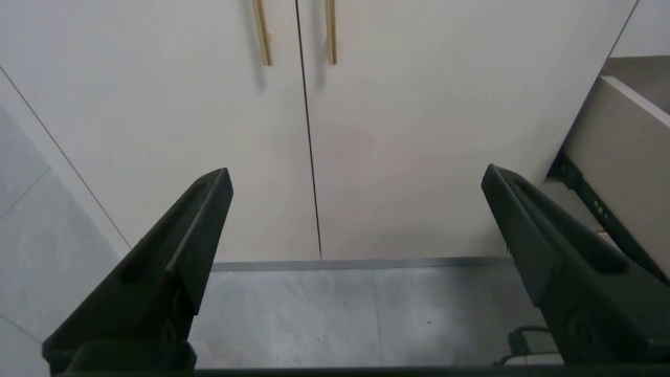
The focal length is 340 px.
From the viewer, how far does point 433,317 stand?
723 mm

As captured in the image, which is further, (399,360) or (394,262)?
(394,262)

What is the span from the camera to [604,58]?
1.403 ft

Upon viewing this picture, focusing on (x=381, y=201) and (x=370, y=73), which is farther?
(x=381, y=201)

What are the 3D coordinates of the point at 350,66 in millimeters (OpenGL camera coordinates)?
(24, 159, -432)

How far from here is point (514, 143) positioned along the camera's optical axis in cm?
51.8

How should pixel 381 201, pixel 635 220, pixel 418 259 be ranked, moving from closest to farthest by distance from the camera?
pixel 635 220, pixel 381 201, pixel 418 259

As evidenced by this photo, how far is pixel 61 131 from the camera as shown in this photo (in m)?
0.496

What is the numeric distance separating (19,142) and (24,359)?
12.49 inches

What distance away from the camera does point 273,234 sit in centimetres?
65.0

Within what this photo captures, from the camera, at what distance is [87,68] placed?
1.413 feet

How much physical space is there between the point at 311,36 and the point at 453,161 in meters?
0.291

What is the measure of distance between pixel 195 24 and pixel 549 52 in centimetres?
43.4

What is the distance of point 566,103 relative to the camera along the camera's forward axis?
1.549 feet

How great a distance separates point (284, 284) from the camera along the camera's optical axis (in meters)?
0.786

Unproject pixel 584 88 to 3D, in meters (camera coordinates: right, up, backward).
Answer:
(0.345, 0.141, -0.456)

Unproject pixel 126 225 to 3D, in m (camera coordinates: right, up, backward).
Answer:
(-0.382, -0.063, -0.633)

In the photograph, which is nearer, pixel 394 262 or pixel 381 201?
pixel 381 201

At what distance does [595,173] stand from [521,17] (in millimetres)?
265

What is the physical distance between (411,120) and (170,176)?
39.1 cm

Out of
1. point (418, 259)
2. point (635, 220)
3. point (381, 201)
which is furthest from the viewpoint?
point (418, 259)

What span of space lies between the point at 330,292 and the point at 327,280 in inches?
1.28

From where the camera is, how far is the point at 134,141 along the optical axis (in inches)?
20.01
